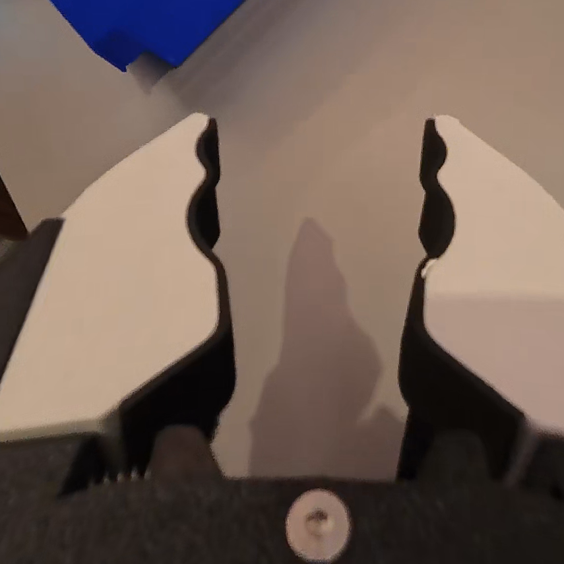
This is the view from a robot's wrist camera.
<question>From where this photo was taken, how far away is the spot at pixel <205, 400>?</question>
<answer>Around 7.9 cm</answer>
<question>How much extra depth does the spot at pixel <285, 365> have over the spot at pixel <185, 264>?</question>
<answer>Around 14.0 cm</answer>
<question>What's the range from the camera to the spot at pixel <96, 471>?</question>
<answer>Around 7.0 cm</answer>
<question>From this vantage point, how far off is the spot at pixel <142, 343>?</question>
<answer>Around 7.6 cm</answer>
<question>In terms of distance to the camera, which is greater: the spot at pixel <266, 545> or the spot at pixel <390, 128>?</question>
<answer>The spot at pixel <390, 128></answer>
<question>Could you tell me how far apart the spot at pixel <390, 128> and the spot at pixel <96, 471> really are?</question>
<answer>Around 18.8 cm</answer>
